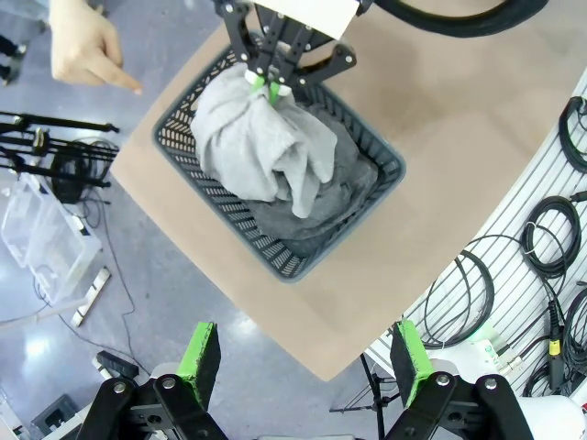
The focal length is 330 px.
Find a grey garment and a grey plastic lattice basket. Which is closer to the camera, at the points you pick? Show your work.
Grey garment: at (270, 153), depth ≈ 29.3 cm
Grey plastic lattice basket: at (171, 133), depth ≈ 48.1 cm
Comparison: 29.3 < 48.1
Closer to the camera: grey garment
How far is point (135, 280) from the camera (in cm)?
158.2
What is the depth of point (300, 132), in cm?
30.9
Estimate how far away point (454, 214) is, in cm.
50.2
